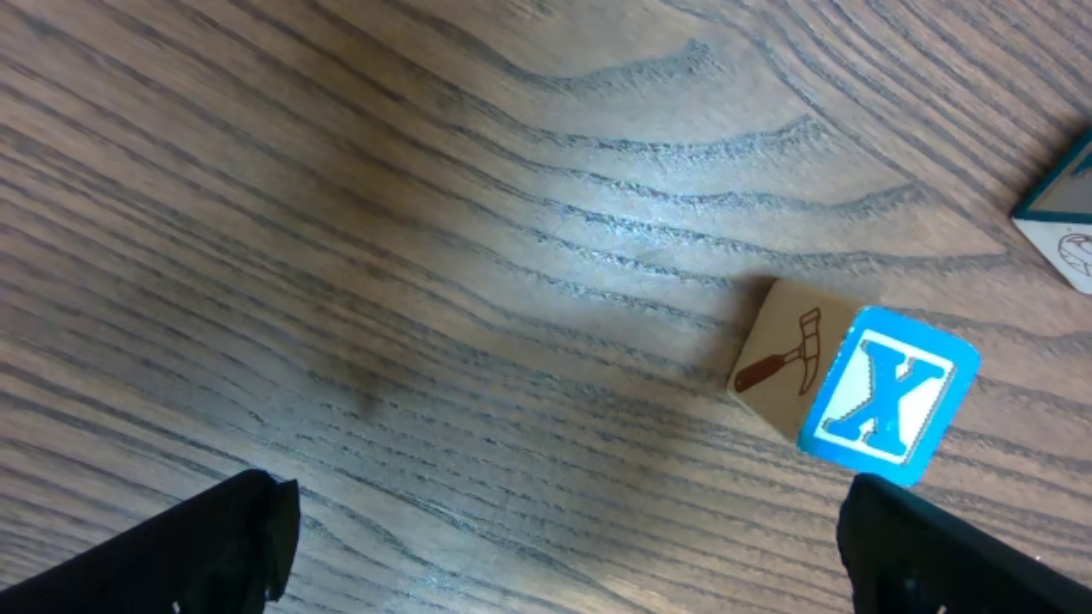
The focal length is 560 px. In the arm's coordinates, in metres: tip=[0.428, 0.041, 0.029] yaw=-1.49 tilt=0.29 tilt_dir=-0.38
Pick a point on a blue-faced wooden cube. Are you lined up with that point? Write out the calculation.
Blue-faced wooden cube: at (853, 384)
Going straight down, the gripper lands at: (523, 421)
Offset right in the picture ≈ 0.061 m
Offset up in the picture ≈ 0.018 m
Picture right, in the arm's axes = (cos(yaw), sin(yaw)) = (cos(-1.49), sin(-1.49)) = (0.081, -0.997)
Picture up, in the arm's axes = (-sin(yaw), cos(yaw)) = (0.997, 0.081)
Move = offset right × picture right + offset up × picture up = 0.061 × (0.081, -0.997) + 0.018 × (0.997, 0.081) = (0.023, -0.059) m
Target = tip + move = (0.428, 0.041) + (0.023, -0.059) = (0.451, -0.018) m
Length of the move = √(0.023² + (-0.059)²) = 0.063 m
Lined up (within 0.02 m)? 0.063 ≥ 0.02, so no
